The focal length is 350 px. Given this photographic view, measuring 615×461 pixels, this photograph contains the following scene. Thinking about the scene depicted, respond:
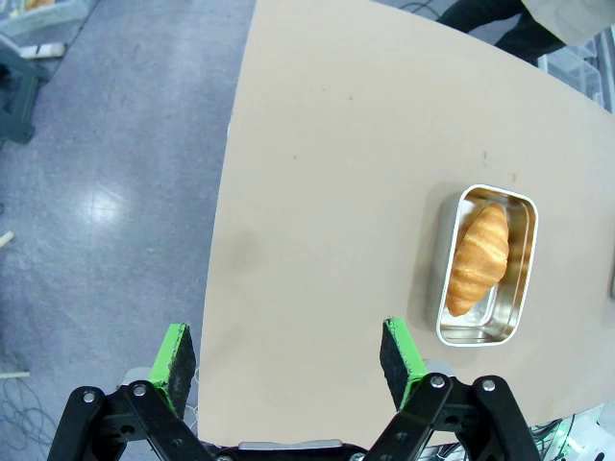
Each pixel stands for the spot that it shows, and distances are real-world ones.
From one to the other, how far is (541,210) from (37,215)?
5.218 ft

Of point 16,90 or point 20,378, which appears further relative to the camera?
point 20,378

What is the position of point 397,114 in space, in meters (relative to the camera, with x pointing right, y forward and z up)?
(0.115, 0.384, 0.145)

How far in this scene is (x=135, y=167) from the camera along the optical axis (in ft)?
3.872

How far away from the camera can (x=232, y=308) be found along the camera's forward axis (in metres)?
0.381

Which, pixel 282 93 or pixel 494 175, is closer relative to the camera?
pixel 282 93

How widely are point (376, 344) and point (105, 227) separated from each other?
1149 millimetres

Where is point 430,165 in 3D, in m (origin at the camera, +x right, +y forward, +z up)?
(0.157, 0.393, 0.087)

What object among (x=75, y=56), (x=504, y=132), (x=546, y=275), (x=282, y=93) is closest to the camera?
(x=282, y=93)

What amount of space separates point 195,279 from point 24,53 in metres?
1.330

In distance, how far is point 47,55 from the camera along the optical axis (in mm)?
1077

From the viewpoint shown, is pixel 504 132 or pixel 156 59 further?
pixel 156 59

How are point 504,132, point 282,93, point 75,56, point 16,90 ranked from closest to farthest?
point 282,93 < point 504,132 < point 16,90 < point 75,56

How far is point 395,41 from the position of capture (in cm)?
37.6

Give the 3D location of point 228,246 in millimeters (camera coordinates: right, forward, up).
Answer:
(-78, 375, -9)

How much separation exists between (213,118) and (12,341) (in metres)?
1.348

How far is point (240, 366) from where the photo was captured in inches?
15.32

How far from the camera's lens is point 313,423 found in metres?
0.409

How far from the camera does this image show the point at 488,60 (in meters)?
0.391

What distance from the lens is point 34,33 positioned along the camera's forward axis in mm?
1067

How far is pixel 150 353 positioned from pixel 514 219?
1.303 m

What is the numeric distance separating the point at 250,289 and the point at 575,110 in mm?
569

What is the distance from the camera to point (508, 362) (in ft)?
1.428
